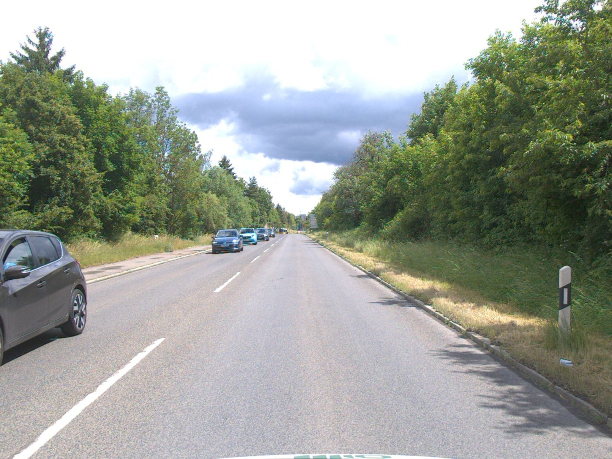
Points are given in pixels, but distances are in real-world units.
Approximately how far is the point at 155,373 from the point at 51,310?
2106 mm

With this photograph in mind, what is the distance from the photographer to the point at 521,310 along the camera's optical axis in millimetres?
12083

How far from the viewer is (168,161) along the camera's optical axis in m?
57.1

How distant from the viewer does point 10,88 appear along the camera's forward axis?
29741 mm

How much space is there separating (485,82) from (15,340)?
53.9 feet

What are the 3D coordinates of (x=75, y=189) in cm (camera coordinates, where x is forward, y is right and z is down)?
(3142, -1167, -195)

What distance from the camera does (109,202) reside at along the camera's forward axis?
121 ft

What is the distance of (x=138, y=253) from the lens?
3336cm

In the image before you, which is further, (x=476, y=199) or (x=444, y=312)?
(x=476, y=199)

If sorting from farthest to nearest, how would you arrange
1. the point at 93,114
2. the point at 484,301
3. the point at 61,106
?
the point at 93,114 > the point at 61,106 > the point at 484,301

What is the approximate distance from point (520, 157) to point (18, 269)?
30.9 ft

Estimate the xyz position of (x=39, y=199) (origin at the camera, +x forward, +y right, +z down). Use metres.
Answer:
(31.69, -13.63, -1.47)

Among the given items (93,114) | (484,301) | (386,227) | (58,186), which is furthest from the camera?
(386,227)

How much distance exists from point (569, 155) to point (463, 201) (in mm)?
11374

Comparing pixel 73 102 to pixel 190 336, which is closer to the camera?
pixel 190 336

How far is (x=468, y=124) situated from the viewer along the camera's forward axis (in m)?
22.1

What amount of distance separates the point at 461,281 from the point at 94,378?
40.9 ft

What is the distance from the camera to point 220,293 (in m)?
14.1

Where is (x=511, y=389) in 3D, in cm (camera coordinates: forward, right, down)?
(595, 198, 148)

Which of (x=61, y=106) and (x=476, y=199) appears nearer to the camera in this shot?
(x=476, y=199)

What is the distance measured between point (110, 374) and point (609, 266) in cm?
903

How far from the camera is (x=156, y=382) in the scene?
6.09m

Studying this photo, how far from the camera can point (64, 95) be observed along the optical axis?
37.9 meters
